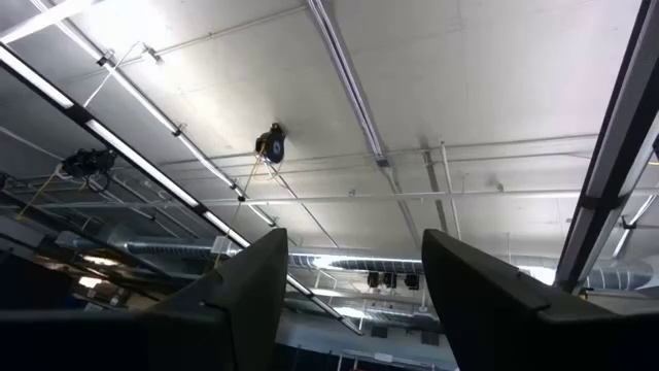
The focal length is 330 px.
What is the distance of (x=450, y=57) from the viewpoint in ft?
7.048

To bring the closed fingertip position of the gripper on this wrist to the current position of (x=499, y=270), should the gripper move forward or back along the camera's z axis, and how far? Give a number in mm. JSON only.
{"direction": "back", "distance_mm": 35}

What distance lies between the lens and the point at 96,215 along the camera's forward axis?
5.415 metres

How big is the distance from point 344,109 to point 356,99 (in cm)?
17.3

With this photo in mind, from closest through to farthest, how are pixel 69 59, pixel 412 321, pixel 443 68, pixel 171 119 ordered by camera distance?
1. pixel 443 68
2. pixel 69 59
3. pixel 171 119
4. pixel 412 321

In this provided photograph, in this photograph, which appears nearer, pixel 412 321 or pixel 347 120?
pixel 347 120

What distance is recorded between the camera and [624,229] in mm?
3396

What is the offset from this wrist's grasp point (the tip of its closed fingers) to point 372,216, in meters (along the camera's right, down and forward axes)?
(0.463, 0.316, 3.818)

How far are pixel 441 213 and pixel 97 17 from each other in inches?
136.40

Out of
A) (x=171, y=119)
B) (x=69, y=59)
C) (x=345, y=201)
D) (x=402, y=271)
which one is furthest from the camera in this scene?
(x=402, y=271)

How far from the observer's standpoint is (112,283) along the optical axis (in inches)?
231.96

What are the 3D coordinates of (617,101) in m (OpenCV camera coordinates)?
(1.351, -0.411, 1.561)

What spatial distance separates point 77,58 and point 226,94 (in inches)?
46.39

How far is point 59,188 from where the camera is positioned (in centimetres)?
472.5

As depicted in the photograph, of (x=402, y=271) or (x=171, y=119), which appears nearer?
(x=171, y=119)

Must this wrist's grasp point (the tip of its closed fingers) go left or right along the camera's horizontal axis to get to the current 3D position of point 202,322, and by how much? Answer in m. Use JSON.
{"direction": "left", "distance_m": 0.030}

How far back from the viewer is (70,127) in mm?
3416

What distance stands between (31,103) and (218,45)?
88.72 inches

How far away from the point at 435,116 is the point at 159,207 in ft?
13.105

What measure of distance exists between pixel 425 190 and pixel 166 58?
2.578 meters

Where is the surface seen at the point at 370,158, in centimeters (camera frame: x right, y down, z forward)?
(35.5, -28.0, 310.4)

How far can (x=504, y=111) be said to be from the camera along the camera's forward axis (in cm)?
239.8

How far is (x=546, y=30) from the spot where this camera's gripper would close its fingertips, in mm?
2353

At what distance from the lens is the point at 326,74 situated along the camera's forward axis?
2454 mm

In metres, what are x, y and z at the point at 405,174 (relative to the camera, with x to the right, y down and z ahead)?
(0.703, -0.132, 3.206)

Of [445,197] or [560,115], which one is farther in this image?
[445,197]

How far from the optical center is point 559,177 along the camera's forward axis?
2.827 metres
